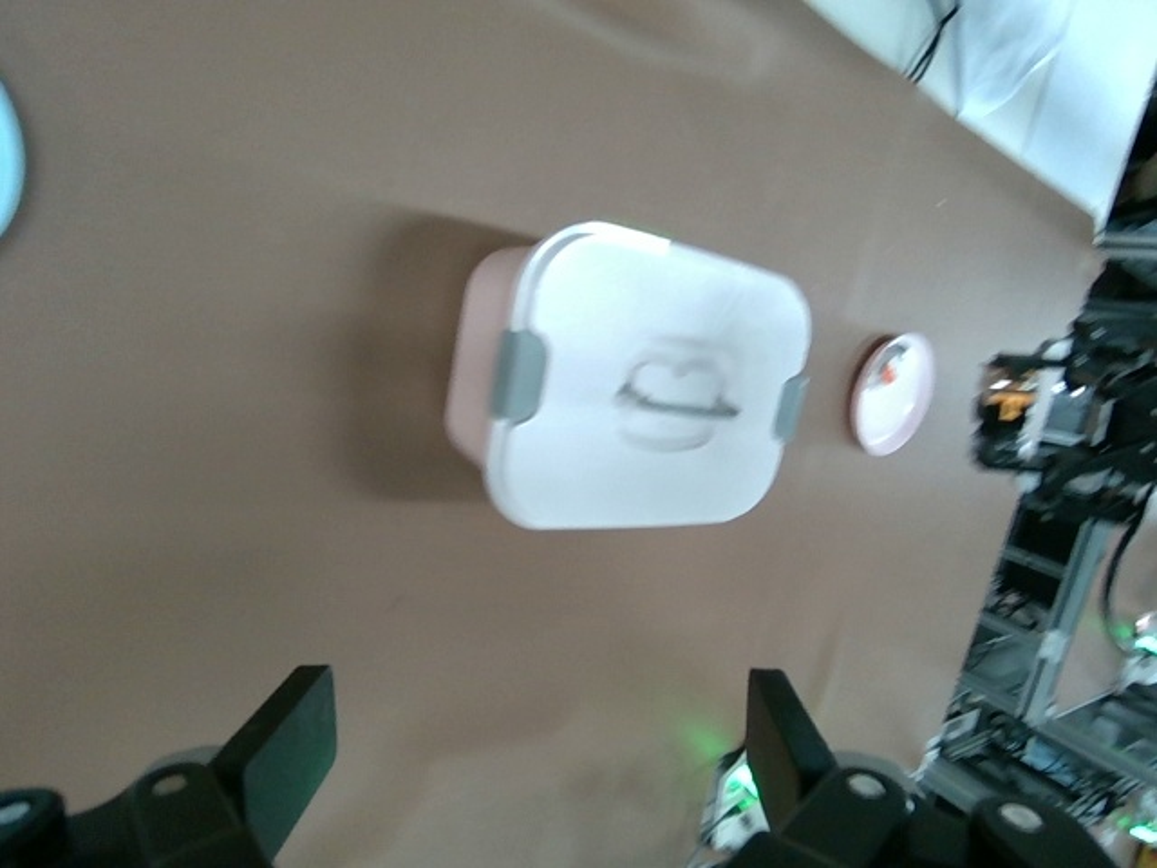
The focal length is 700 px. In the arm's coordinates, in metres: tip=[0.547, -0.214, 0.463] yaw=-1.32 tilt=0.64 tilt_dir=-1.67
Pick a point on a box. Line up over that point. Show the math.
Box: pixel (597, 326)
Where the gripper would land: (219, 383)
Gap right in the picture ≈ 0.244 m
Gap up in the picture ≈ 0.035 m
Picture right, in the arm's axes = (cos(yaw), sin(yaw)) = (cos(-1.32), sin(-1.32)) = (0.248, -0.969)
Picture up, in the arm's axes = (-sin(yaw), cos(yaw)) = (0.969, 0.248)
Move = gap right × picture right + gap up × picture up = 0.244 × (0.248, -0.969) + 0.035 × (0.969, 0.248) = (0.094, -0.228) m
Target = tip + move = (0.547, -0.214) + (0.094, -0.228) = (0.641, -0.442) m
Distance to move = √(0.094² + (-0.228)²) = 0.247 m
Lined up before the move (within 0.02 m)? 0.247 ≥ 0.02, so no
